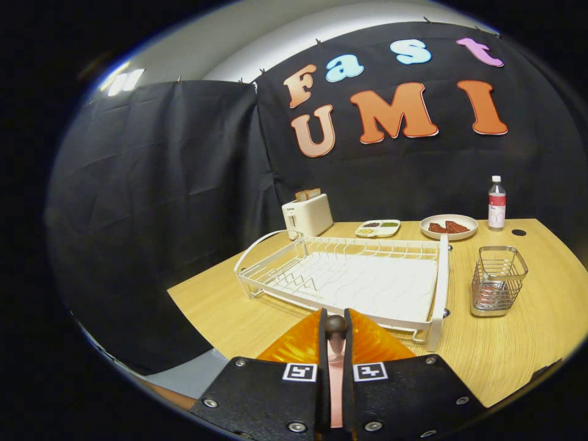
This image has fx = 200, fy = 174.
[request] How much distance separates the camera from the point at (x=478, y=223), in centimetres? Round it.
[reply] 45 cm
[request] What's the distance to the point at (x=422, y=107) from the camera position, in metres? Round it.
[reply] 0.54 m
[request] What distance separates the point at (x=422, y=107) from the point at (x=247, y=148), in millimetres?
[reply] 952 mm
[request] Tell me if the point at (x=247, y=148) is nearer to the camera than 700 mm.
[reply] no
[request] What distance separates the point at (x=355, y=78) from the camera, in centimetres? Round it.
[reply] 68 cm
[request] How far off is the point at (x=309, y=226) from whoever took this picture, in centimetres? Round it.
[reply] 70 cm
